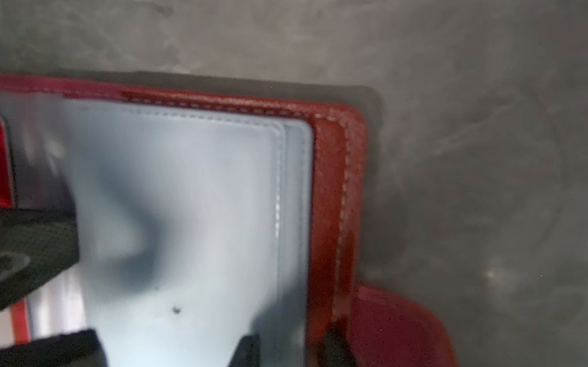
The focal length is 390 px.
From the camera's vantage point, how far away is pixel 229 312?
10.4 centimetres

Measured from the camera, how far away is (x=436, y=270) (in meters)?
0.092

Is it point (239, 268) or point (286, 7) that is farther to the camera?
point (239, 268)

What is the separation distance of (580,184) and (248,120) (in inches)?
2.76

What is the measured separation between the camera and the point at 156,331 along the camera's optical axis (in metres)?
0.111

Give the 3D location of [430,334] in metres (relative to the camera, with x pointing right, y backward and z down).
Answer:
(0.031, -0.095, 0.032)

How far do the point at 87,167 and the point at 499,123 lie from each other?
0.324 feet

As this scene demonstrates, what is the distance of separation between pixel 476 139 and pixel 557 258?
3.0 cm

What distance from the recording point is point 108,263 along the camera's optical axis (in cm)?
10.8

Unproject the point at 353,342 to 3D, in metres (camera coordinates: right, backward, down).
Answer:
(0.015, -0.101, 0.036)

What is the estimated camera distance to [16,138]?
0.103 m

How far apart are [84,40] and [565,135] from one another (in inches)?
4.31

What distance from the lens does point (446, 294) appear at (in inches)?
3.69

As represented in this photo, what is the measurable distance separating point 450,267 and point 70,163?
0.098 m

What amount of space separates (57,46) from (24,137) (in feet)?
0.085

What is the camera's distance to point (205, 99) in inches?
3.53

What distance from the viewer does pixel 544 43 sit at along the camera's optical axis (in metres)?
0.073

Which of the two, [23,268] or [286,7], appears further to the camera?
[23,268]

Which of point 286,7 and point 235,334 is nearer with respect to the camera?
point 286,7

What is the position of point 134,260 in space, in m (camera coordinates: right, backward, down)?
(-0.043, -0.106, 0.019)

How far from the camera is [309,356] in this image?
102mm
